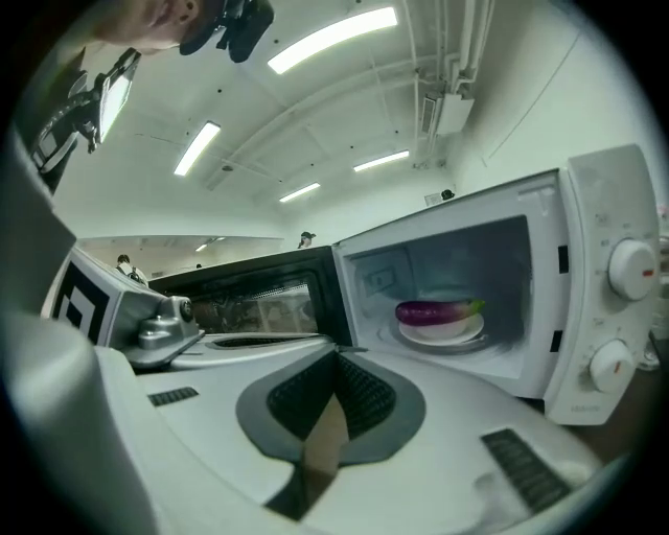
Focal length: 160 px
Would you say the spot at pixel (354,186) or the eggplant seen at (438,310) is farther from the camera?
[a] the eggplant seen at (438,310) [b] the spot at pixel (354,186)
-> b
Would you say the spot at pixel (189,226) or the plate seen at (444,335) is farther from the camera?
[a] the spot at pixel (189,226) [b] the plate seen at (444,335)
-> a
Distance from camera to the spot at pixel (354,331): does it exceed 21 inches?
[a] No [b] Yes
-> a
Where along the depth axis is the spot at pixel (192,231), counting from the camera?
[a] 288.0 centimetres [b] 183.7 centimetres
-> a
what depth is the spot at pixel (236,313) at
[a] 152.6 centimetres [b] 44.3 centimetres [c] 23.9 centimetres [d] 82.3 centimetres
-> c
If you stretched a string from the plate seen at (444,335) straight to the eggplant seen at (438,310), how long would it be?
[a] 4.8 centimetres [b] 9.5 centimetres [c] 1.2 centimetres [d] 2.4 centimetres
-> a
